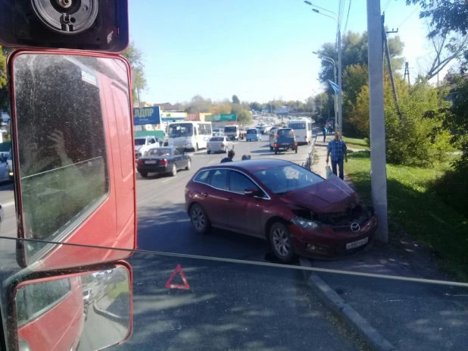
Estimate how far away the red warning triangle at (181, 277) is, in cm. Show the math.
Edges: (178, 264), (178, 289)
True size ≈ 11.6 cm
Apparent size = 289 - 264 = 25 px
Focal length ≈ 430 px
Distance from the camera = focal length · true size / apparent size = 430 · 11.6 / 25 = 199.5 cm
